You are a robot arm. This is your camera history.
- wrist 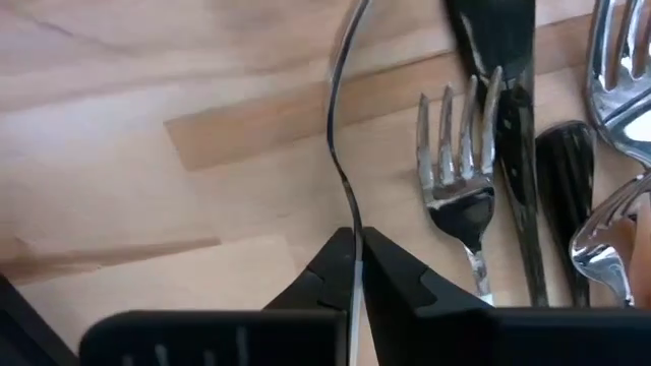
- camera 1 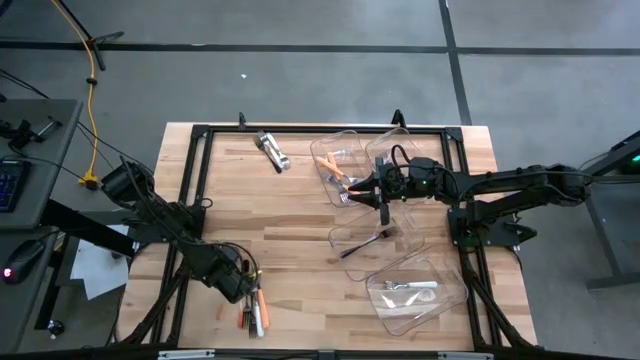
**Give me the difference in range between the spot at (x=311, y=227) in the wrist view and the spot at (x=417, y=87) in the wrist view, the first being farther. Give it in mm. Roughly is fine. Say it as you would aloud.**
Twenty-four millimetres.

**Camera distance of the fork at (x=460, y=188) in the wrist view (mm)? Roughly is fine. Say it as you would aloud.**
Ninety-three millimetres.

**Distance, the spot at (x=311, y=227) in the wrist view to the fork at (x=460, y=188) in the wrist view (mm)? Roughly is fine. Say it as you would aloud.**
Forty-six millimetres.

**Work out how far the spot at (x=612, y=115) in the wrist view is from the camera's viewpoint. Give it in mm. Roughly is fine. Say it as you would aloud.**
Eighty-five millimetres.

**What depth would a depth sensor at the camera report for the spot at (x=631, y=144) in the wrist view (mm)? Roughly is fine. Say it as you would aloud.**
Eighty-eight millimetres.

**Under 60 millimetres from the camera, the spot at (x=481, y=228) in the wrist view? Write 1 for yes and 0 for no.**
0

